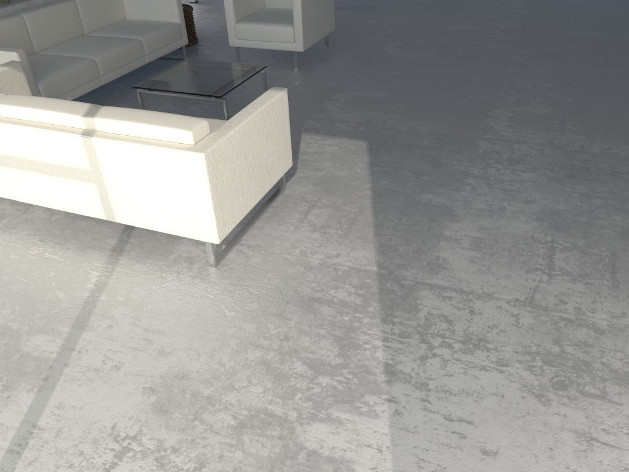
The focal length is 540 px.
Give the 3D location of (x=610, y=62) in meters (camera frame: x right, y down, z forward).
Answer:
(2.54, -1.48, 4.67)

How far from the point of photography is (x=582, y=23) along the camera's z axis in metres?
5.76

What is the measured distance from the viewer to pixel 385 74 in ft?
15.3

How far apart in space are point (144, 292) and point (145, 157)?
1.93 feet

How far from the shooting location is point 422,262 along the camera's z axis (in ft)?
8.13

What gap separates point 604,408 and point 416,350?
64 cm

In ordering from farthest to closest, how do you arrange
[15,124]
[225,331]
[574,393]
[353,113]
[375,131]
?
1. [353,113]
2. [375,131]
3. [15,124]
4. [225,331]
5. [574,393]

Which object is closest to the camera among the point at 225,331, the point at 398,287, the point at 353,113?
the point at 225,331

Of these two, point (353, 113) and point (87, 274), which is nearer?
point (87, 274)

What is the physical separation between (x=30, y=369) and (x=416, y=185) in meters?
2.08

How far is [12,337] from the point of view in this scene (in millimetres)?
2183

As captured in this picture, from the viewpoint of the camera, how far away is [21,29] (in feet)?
13.7

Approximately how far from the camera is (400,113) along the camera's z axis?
3940mm

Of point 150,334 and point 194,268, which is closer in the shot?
point 150,334

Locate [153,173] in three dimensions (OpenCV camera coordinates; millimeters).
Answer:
(-679, -266, 2303)

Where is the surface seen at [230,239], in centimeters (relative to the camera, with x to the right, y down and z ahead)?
(-42, 2, 270)

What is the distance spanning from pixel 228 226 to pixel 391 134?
1.63 metres

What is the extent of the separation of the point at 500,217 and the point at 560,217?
0.29m

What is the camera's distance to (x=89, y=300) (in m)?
2.35

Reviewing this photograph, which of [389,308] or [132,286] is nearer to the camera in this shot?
[389,308]

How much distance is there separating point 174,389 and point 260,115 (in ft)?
4.19

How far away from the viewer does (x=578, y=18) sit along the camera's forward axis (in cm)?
596

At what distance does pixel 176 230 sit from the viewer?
8.01 feet
